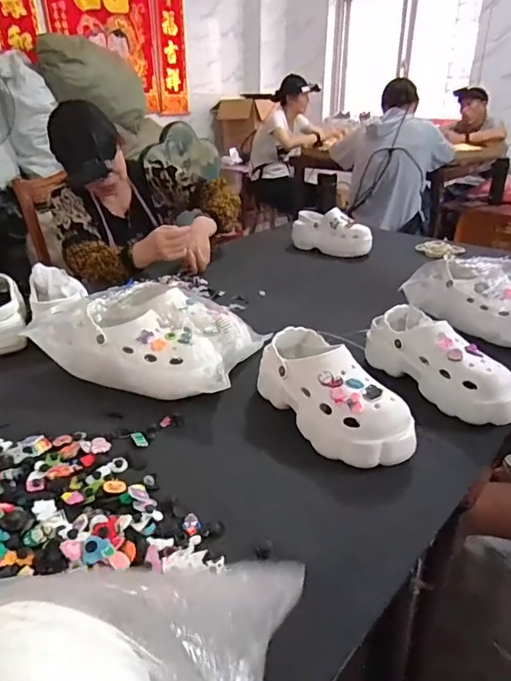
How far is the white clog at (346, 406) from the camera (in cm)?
69.3
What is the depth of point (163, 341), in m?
0.797
